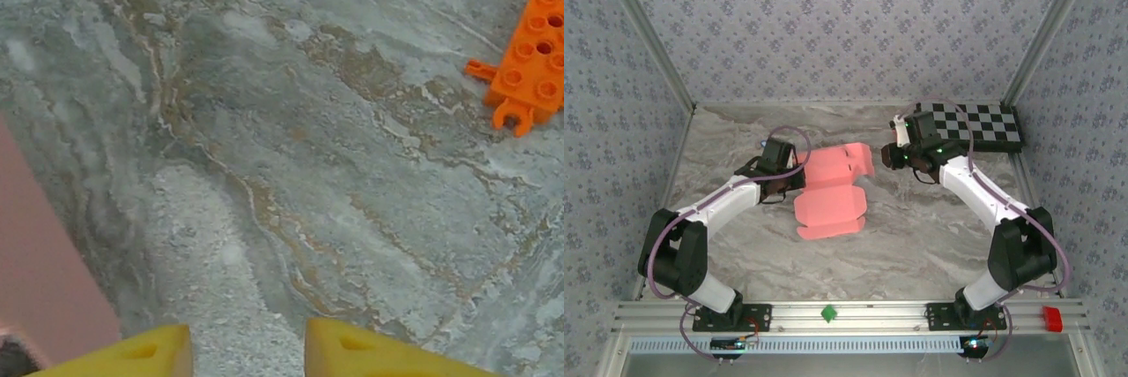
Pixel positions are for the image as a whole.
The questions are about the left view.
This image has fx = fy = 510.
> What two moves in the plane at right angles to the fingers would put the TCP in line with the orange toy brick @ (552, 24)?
right: 6.2in, up: 0.9in
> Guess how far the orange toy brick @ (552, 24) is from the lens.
10.1in
